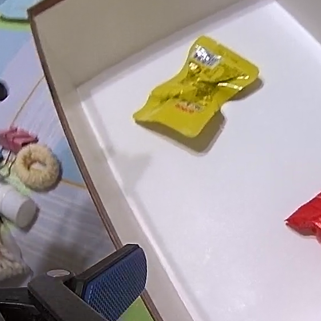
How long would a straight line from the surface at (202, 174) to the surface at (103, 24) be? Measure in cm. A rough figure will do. 18 cm.
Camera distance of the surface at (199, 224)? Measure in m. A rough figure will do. 0.35 m.
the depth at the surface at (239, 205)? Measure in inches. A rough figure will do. 14 in.
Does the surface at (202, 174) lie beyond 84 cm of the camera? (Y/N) N.
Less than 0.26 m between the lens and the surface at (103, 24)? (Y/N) N.
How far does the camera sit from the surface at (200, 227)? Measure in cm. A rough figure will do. 35 cm.
